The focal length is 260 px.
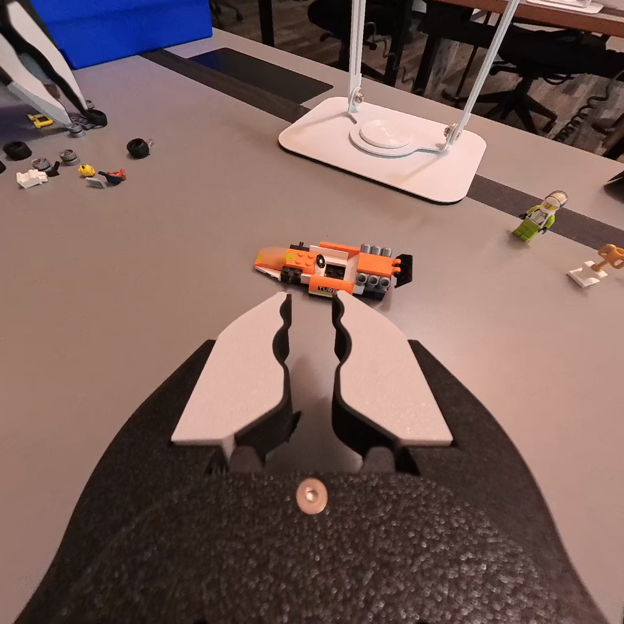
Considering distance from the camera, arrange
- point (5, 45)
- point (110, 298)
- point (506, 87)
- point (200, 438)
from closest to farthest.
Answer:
point (200, 438) → point (110, 298) → point (5, 45) → point (506, 87)

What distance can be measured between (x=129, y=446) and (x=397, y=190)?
299 mm

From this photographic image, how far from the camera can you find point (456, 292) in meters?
0.21

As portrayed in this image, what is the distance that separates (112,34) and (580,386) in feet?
2.41

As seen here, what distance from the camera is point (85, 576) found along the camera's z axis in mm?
41

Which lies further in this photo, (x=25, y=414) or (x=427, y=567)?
(x=25, y=414)

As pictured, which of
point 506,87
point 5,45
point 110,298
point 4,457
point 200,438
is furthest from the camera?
point 506,87

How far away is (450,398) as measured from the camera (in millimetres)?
73

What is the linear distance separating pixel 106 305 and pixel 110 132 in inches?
10.47

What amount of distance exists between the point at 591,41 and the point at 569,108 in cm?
151.9

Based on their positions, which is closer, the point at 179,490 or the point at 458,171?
the point at 179,490

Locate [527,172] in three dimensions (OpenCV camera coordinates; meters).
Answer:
(0.249, -0.161, 0.302)

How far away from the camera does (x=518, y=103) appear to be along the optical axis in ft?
5.35

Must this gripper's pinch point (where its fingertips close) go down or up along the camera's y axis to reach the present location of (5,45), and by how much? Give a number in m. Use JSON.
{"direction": "up", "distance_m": 0.255}

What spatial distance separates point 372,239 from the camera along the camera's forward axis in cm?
23.8

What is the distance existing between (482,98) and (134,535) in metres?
2.56

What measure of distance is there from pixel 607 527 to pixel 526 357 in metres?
0.09

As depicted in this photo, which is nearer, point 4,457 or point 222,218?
point 4,457

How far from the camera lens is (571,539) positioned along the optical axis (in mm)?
131

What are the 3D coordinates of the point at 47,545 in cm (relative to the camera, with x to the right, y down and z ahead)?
(-12.5, 11.0, 12.3)

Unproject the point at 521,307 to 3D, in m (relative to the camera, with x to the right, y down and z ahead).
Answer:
(0.163, -0.003, 0.204)

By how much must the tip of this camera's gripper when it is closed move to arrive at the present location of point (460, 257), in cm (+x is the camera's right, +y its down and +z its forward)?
(13.0, -3.9, 8.5)

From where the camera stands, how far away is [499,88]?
7.277ft

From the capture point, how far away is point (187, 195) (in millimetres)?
261

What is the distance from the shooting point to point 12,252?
0.22 metres

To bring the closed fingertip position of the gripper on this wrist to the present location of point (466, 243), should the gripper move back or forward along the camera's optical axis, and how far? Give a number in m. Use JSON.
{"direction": "forward", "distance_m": 0.095}

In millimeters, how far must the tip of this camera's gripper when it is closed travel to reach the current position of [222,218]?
154
